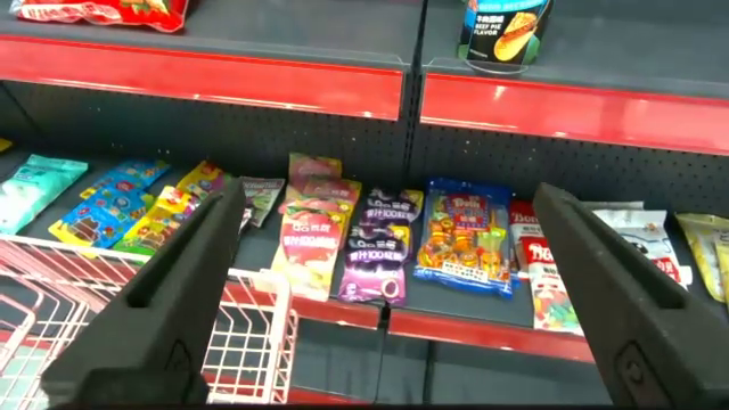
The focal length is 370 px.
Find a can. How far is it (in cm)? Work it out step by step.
Location: (505, 23)
Edge pixels: (461, 36), (541, 36)
Size in the image = 541 - 461 = 80 px
Physical size ~ 5.9 cm
Depth = focal length * physical size / size in the image = 370 * 5.9 / 80 = 27.3 cm
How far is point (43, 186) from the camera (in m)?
0.712
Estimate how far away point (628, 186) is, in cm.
70.7
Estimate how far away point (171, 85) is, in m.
0.334
